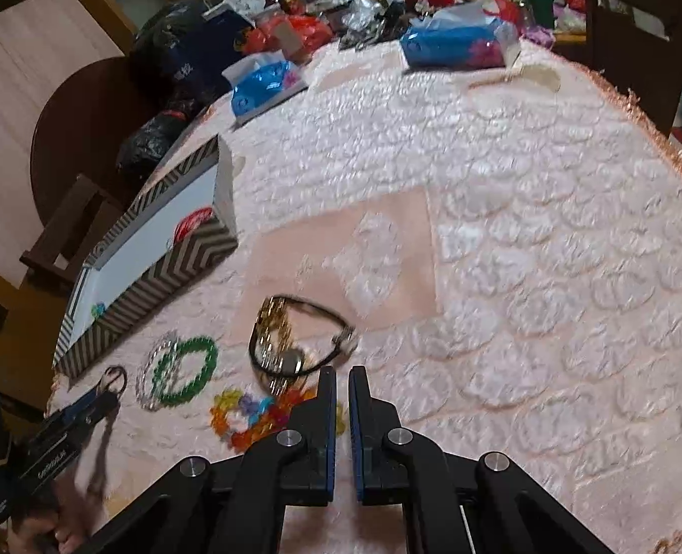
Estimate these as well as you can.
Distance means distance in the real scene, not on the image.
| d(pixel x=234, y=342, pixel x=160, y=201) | 33.0 centimeters. |
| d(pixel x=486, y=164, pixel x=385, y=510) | 20.7 centimeters. |
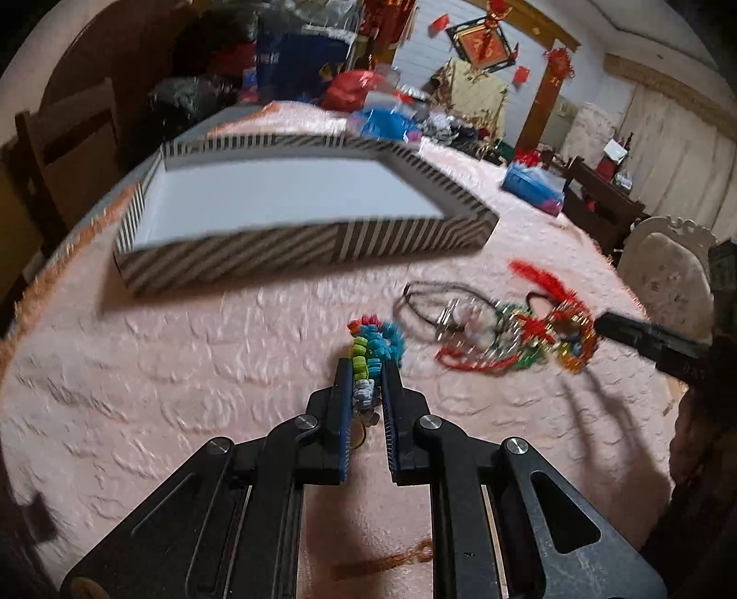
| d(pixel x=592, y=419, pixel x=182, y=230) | 35.7 centimeters. |
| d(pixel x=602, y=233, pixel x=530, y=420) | 95.2 centimeters. |
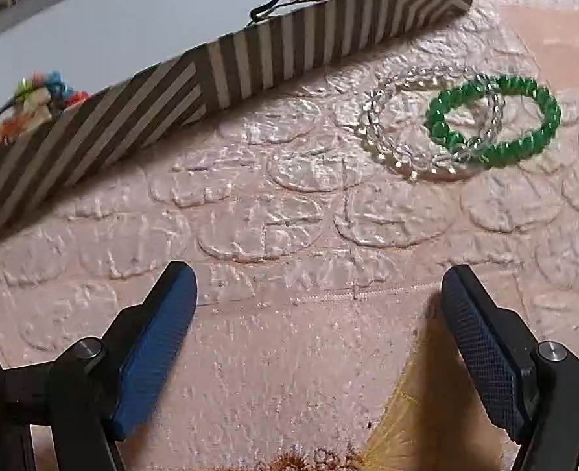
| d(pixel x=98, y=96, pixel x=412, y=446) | 15.1 centimeters. |
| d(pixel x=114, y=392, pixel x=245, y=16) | 20.9 centimeters. |
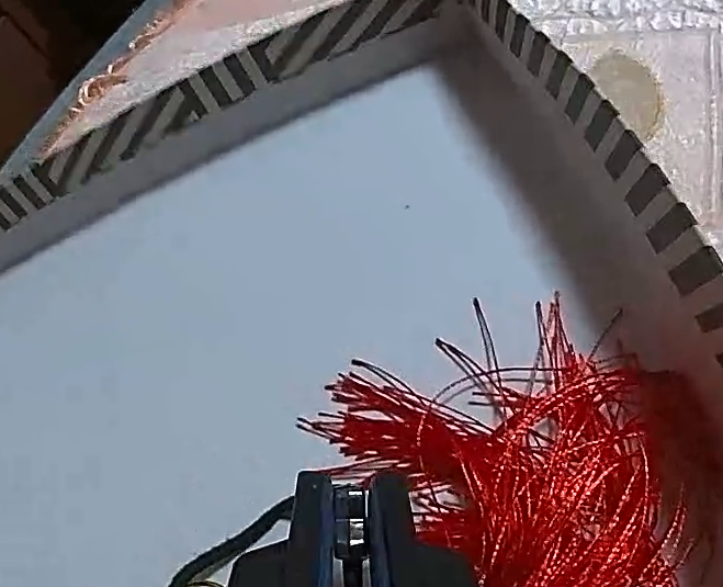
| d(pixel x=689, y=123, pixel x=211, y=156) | 17.7 centimeters. |
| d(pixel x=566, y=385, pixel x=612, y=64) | 13.4 centimeters. |
